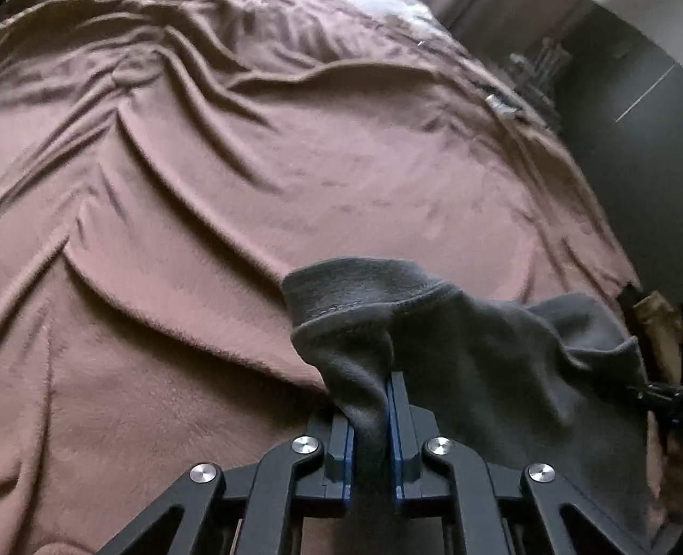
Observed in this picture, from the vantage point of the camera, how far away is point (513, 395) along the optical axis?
14.3 centimetres

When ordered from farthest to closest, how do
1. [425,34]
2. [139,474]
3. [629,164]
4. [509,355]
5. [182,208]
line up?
[629,164], [425,34], [182,208], [509,355], [139,474]

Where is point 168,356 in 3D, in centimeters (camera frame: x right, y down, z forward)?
(-7.8, 3.4, 13.0)

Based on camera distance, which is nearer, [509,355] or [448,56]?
[509,355]

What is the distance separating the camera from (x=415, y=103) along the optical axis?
0.361 m

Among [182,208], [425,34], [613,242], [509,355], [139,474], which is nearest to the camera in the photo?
[139,474]

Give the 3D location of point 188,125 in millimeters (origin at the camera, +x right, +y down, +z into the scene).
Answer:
(-118, -115, 213)

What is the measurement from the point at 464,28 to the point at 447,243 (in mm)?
1431

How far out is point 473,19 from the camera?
1.039 metres

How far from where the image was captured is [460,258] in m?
0.253

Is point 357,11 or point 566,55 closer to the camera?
point 357,11

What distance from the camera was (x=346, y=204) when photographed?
0.753 feet

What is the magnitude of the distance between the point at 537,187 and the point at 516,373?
1.202 ft

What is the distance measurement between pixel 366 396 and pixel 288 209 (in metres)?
0.139

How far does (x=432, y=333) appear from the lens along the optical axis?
125 millimetres

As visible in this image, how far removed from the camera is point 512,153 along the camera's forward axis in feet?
1.354

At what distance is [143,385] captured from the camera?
117mm

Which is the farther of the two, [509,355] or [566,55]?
[566,55]

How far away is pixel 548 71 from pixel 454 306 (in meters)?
1.724

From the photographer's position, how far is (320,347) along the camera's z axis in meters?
0.106

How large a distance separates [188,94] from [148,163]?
0.284 ft

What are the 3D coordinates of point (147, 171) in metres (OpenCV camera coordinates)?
(-0.126, -0.069, 0.179)

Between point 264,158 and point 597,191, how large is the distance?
158.3cm
